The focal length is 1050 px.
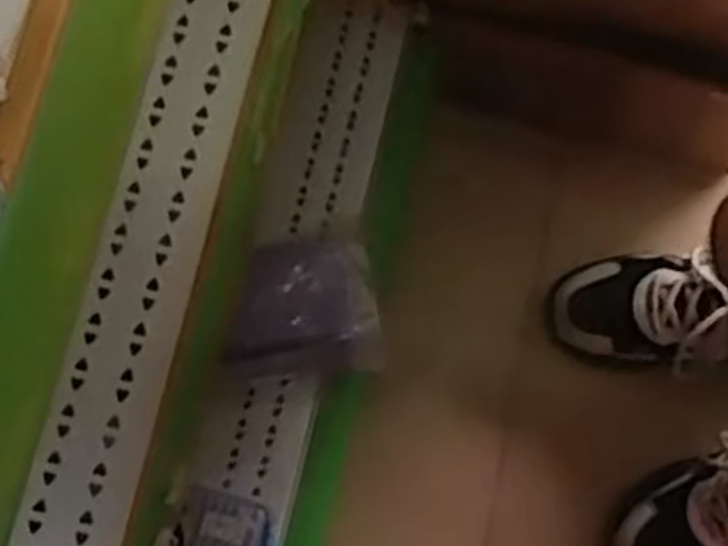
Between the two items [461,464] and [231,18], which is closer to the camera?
[231,18]

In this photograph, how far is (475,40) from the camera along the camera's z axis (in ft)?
3.21

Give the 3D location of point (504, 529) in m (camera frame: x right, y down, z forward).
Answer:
(0.131, 0.239, 0.975)

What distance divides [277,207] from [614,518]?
1.391ft

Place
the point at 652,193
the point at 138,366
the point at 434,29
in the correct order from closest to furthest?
the point at 138,366 < the point at 434,29 < the point at 652,193

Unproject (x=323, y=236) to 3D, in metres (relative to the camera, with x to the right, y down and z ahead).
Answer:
(-0.033, -0.030, 0.870)

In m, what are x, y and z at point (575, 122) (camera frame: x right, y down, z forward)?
(0.205, -0.146, 1.020)

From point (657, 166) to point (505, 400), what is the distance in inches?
10.76

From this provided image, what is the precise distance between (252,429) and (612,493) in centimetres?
35.7

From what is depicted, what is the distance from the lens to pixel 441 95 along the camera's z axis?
3.279 feet

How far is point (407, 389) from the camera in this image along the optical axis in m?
1.02

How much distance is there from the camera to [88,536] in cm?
53.3

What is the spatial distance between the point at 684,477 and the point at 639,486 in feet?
0.15

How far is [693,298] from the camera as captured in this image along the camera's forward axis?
0.95 metres

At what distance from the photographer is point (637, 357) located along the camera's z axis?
98.5 centimetres

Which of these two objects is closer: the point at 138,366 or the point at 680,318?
the point at 138,366

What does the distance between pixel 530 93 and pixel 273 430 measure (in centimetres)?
41.2

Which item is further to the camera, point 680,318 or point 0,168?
point 680,318

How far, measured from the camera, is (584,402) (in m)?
1.01

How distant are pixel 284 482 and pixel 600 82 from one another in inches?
19.09

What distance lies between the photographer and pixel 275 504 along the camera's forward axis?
836mm

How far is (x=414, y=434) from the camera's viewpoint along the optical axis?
3.316 feet

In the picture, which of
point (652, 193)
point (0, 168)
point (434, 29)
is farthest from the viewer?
point (652, 193)
